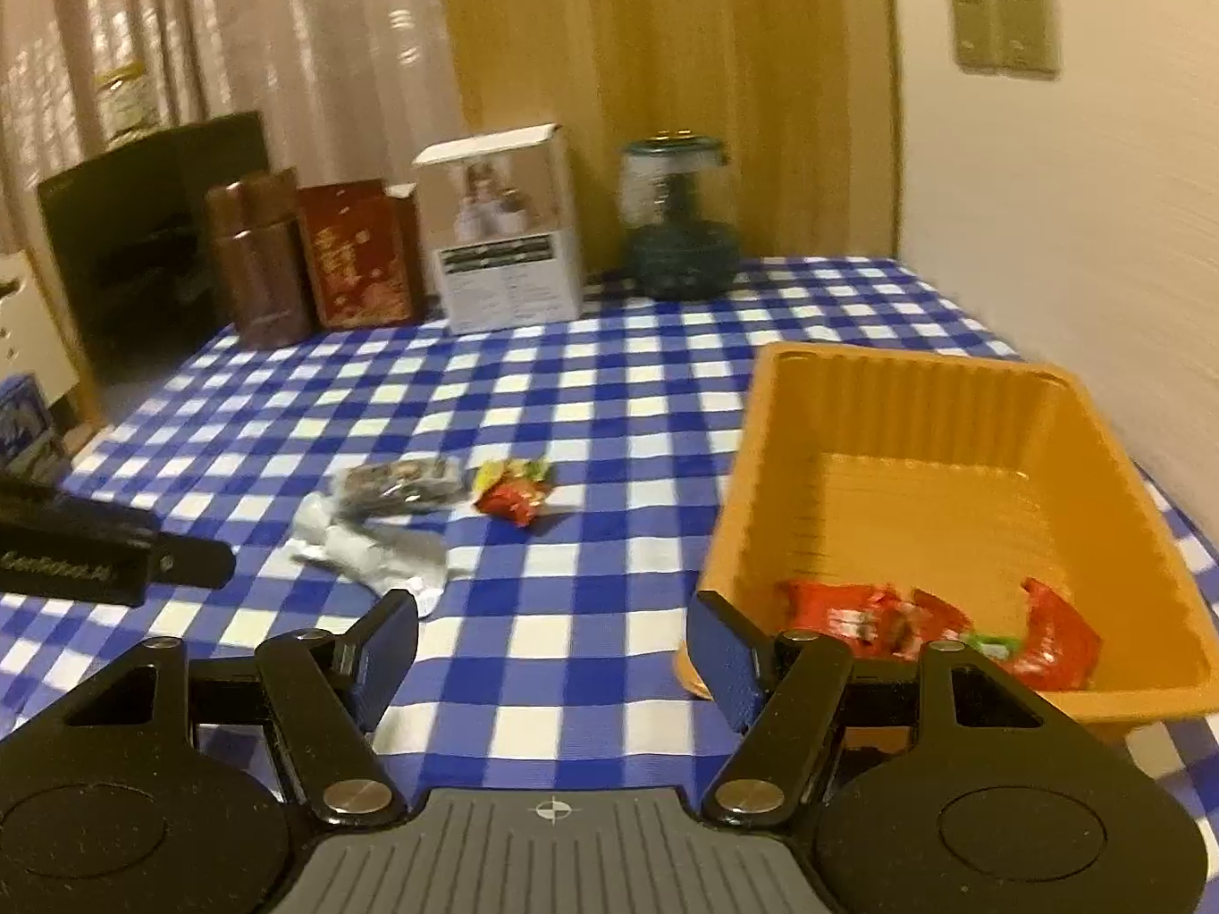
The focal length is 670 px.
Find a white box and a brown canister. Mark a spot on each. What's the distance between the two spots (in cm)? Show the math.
White box: at (497, 198), depth ≈ 59.5 cm
Brown canister: at (253, 214), depth ≈ 64.1 cm
Difference in the image plane ≈ 27.1 cm
Depth difference = 64.1 - 59.5 = 4.6 cm
Total distance = sqrt(difference in the image plane^2 + depth difference^2) = sqrt(27.1^2 + 4.6^2) = 27.5 cm
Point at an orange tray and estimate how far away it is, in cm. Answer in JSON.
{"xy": [958, 481], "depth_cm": 35.5}
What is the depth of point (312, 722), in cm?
6.9
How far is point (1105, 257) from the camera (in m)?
0.342
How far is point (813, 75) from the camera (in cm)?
62.8
